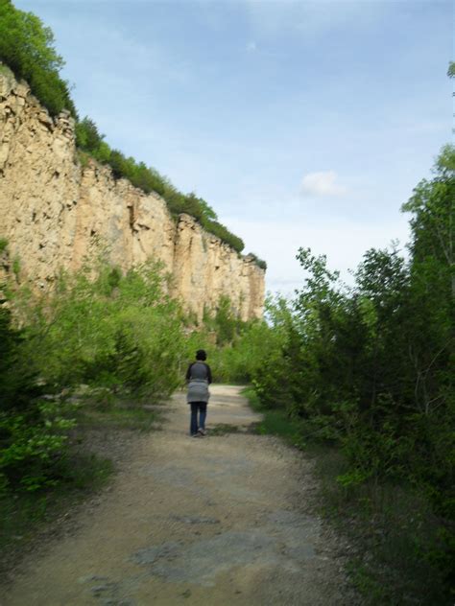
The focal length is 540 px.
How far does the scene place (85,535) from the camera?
4.86m

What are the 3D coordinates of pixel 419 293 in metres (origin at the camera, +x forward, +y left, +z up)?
(7.16, -2.55, 0.12)

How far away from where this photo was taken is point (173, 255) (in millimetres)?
54312

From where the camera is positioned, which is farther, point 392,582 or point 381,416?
point 381,416

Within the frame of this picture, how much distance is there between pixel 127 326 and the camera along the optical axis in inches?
784

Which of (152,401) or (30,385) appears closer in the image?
(30,385)

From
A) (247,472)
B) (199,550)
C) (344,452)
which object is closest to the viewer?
(199,550)

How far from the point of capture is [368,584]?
12.0ft

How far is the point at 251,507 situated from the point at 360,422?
195 cm

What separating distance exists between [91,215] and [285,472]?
35.3 metres

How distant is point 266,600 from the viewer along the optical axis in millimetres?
3635

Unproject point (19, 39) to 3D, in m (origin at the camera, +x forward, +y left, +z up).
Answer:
(30.58, 11.82, 14.99)

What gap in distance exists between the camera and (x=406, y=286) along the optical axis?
23.9 feet

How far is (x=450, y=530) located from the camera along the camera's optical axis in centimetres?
360

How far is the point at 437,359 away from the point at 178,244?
49249 mm

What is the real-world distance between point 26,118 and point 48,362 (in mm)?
24152

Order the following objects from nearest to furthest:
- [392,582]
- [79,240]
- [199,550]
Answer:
[392,582] < [199,550] < [79,240]

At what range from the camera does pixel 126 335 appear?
1542 centimetres

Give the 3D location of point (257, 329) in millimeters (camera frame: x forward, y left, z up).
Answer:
(35719, -2010, -1754)

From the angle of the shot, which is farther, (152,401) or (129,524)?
(152,401)

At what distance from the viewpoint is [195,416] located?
10844 millimetres

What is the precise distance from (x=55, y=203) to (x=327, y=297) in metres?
25.8

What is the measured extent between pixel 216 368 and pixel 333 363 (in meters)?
36.9
